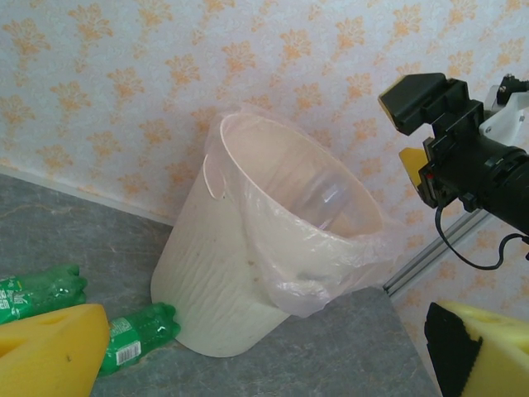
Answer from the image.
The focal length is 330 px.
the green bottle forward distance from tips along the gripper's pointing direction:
22 centimetres.
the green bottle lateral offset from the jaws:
Left by 16 centimetres.
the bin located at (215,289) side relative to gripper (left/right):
Left.
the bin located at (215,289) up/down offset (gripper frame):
Down by 21 centimetres.
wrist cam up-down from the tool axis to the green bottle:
Down by 25 centimetres.
